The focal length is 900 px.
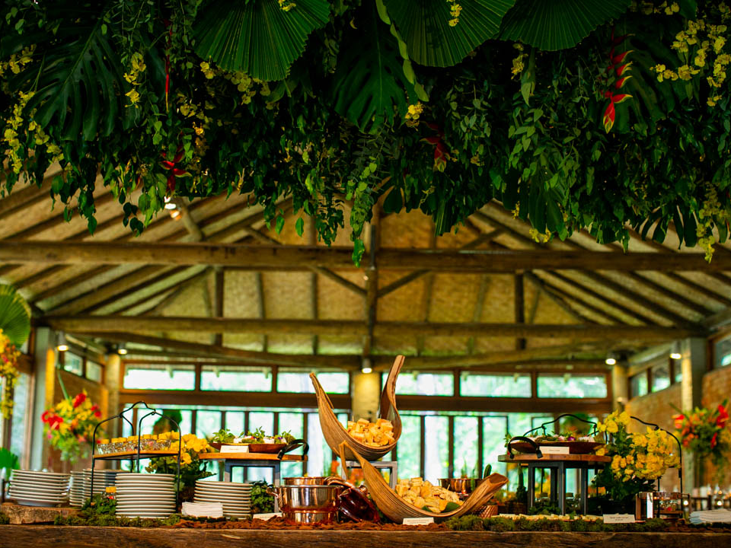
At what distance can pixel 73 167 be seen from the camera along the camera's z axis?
9.18 feet

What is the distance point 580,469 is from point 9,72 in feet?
11.1

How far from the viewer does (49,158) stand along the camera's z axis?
2.82m

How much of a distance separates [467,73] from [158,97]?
0.93 metres

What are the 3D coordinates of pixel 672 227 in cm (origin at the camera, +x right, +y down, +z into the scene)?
(365, -56, 1070)

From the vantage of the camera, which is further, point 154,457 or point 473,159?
point 154,457

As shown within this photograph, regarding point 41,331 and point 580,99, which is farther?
point 41,331

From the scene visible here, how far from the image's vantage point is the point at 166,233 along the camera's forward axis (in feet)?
44.5

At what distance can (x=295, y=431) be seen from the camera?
17.0 meters

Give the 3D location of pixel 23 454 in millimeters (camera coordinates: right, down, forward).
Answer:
(-5030, 2647, 13278)

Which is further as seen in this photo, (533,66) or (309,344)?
(309,344)

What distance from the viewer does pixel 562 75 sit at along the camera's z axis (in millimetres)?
2686

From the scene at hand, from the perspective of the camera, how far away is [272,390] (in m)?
16.9

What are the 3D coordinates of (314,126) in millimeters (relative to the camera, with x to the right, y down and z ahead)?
(-167, -480, 2938)

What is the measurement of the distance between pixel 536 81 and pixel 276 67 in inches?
32.0

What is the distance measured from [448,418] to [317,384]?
43.8 feet

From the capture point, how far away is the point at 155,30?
2.56 meters

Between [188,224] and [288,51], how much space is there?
10.7m

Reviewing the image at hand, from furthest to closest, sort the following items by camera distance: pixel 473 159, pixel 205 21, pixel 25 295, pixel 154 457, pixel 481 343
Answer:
pixel 481 343 > pixel 25 295 > pixel 154 457 > pixel 473 159 > pixel 205 21

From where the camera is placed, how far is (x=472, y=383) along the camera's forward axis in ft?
56.3

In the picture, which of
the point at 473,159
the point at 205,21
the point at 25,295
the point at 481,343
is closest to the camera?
the point at 205,21

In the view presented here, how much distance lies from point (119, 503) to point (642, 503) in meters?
2.19

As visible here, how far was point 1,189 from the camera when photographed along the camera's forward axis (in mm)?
2784
